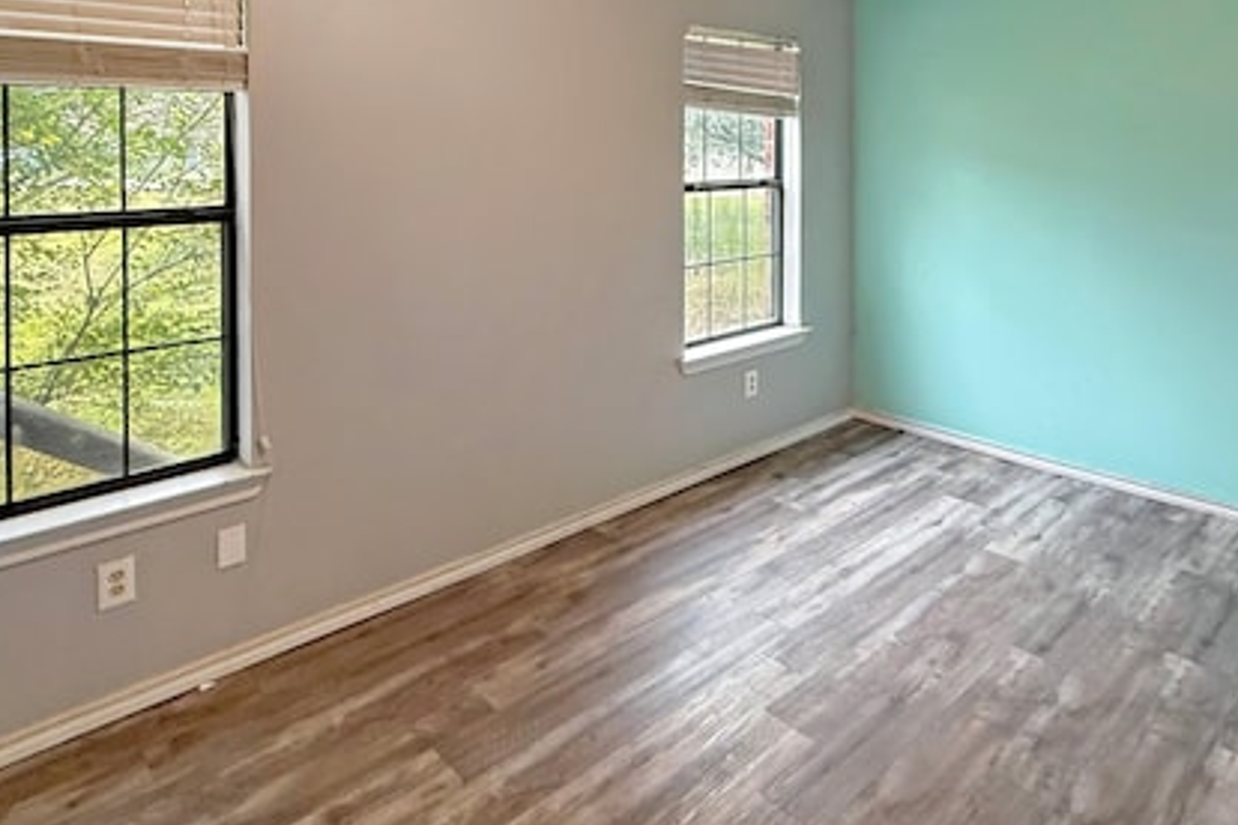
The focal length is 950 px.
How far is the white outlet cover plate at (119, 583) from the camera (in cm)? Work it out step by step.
Edges: (116, 558), (116, 608)
Physical size ≈ 13.4 cm
Size in the image = 608 − 558 = 50 px
Distance from the camera = focal length × physical size / size in the image = 950 × 13.4 / 50 = 254.6 cm
